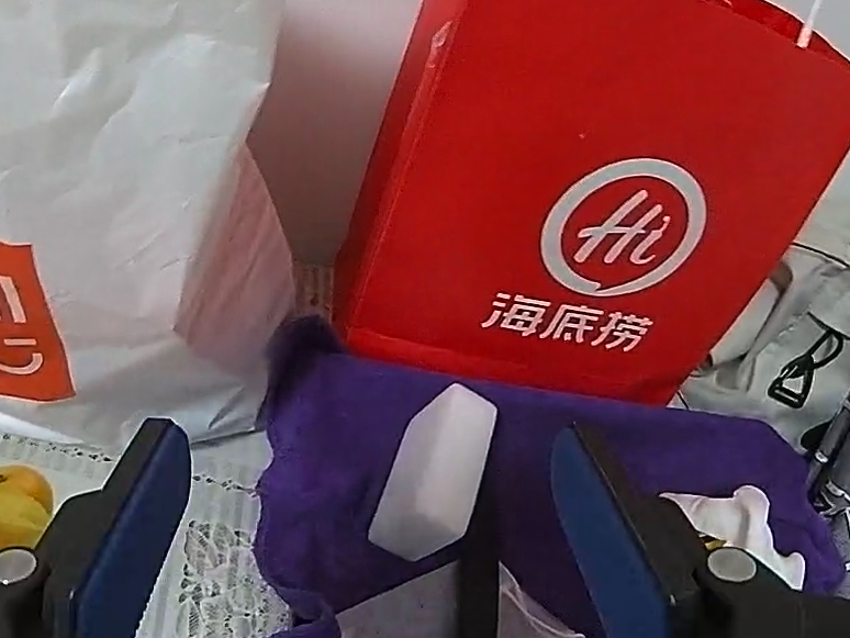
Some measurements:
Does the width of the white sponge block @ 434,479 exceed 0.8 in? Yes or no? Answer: Yes
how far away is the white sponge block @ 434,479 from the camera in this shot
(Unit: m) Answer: 0.297 m
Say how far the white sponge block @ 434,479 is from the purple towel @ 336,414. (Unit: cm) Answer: 6.8 cm
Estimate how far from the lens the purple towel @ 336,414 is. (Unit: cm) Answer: 34.1 cm
